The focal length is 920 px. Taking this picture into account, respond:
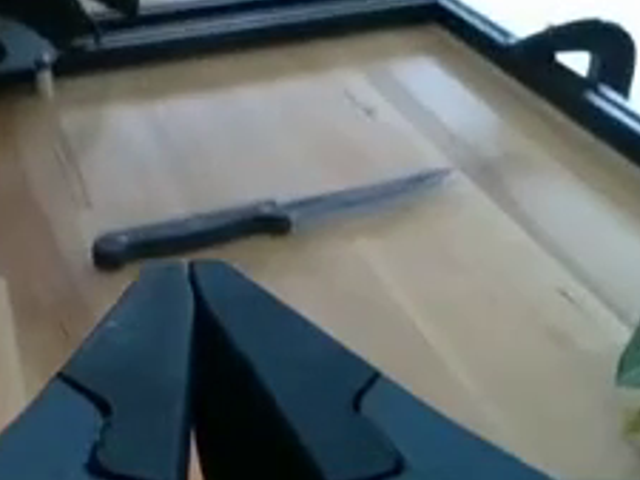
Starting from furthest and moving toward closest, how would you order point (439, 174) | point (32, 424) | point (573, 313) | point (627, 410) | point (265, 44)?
1. point (265, 44)
2. point (439, 174)
3. point (573, 313)
4. point (627, 410)
5. point (32, 424)

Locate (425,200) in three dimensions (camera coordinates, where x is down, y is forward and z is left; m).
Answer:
(-0.023, 0.535, -0.055)

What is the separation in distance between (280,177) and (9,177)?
0.161 metres

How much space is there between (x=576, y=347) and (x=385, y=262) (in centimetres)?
9.4

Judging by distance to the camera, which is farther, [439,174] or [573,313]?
[439,174]

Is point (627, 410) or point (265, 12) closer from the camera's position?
point (627, 410)

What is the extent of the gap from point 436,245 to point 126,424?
44.0 cm

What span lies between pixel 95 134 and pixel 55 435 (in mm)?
532

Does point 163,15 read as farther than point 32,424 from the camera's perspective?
Yes

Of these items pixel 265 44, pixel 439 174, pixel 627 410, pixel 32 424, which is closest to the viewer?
pixel 32 424

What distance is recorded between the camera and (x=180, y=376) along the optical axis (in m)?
0.075

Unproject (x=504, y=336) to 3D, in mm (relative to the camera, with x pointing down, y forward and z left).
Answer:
(42, 447, -79)

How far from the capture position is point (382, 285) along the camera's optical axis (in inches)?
18.42

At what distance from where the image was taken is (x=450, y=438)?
0.069 metres

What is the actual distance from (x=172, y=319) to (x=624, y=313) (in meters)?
0.407

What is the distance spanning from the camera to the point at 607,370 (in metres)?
0.433

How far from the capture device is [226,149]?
566 millimetres

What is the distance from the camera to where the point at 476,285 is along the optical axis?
47.4cm

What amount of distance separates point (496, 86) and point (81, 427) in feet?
2.011

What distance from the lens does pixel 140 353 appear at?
0.078m

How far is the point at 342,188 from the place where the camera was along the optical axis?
53.8 centimetres

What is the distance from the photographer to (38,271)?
17.97 inches

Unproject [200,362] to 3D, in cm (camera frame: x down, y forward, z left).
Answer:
(1.1, 8.6, 1.1)
